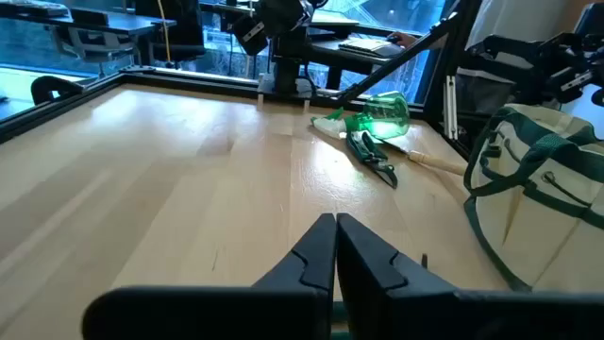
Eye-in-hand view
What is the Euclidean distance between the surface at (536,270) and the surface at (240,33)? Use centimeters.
52.9 cm
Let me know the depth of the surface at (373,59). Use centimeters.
109.5 cm
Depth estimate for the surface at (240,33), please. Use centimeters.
53.2 cm
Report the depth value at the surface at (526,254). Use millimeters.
277 mm
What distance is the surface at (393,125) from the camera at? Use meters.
0.575 m
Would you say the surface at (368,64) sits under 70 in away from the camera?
yes
